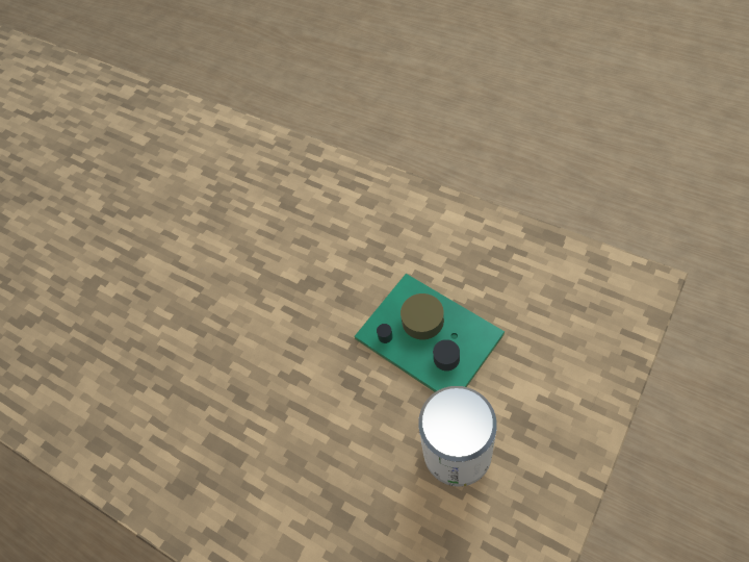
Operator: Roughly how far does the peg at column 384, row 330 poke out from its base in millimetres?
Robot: ~17 millimeters
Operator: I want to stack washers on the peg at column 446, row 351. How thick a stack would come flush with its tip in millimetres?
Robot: ~20 millimeters
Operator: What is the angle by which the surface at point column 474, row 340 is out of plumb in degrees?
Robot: ~90 deg
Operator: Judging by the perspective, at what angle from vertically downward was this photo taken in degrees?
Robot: ~31 deg
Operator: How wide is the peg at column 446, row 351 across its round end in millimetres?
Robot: ~31 millimeters
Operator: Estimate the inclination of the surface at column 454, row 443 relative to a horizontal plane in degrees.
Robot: ~0 deg
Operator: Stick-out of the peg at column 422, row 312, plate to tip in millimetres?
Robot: ~22 millimeters
